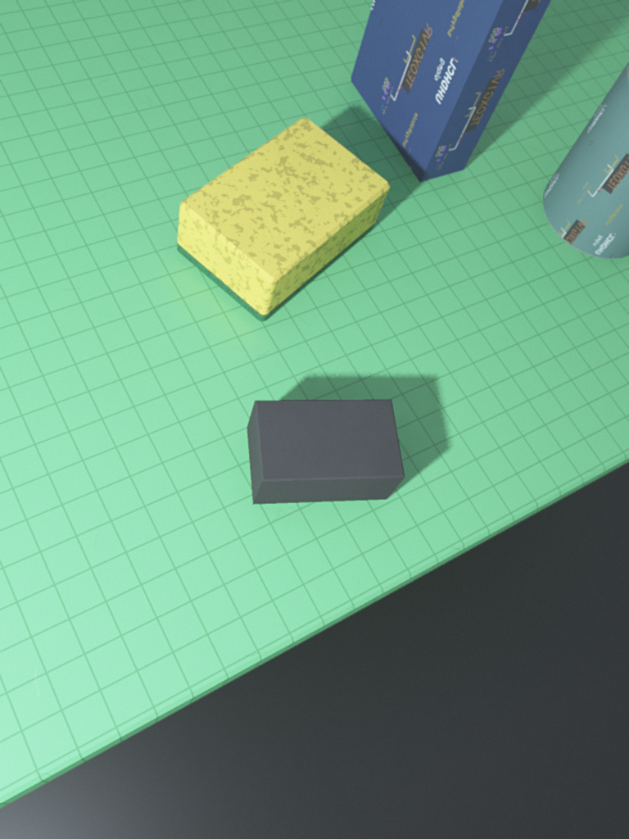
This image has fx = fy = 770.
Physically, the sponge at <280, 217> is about 10.9 centimeters in length.
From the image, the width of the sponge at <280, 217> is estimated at 7.6 centimeters.
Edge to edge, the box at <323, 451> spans 5.1 centimeters.
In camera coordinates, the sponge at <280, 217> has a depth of 41.4 centimeters.
